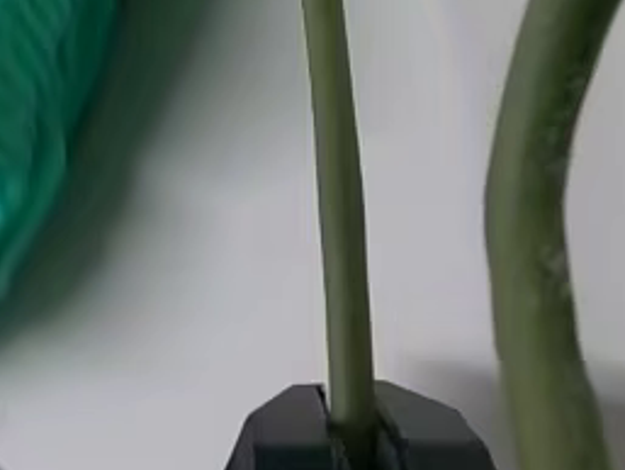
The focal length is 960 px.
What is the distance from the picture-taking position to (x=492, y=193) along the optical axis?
60mm

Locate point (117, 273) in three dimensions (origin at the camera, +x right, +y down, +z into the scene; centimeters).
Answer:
(-3.2, 0.7, 15.7)

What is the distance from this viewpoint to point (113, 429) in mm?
158

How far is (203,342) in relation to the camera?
14.5 cm

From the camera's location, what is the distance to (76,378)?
16.4 cm

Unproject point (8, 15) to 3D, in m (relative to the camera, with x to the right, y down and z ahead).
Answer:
(-0.042, -0.030, 0.133)

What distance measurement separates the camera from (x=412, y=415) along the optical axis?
0.081 m

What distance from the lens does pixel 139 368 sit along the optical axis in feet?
0.504

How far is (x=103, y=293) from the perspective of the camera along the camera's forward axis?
0.523 feet

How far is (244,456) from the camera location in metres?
0.074

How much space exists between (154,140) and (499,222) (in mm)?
99

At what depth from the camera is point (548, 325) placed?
0.193ft

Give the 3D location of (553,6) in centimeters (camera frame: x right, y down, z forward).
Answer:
(1.4, -1.3, 5.8)
